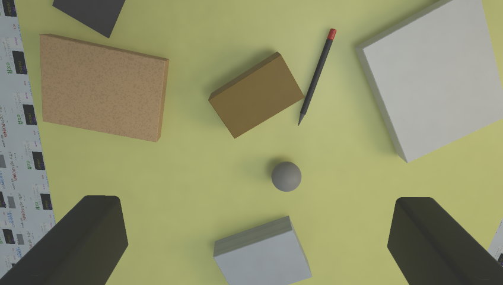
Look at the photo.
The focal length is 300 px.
Query: You're trying to reach the pen seen at x=317, y=73. Move left or right?
Result: right
Query: How far should the end effector advance along its axis to be level with the box seen at x=102, y=87? I need it in cm. A rough figure will do.
Result: 25
Query: Is the box seen at x=255, y=95 less than 50 cm from the gripper's fingertips?
Result: Yes.
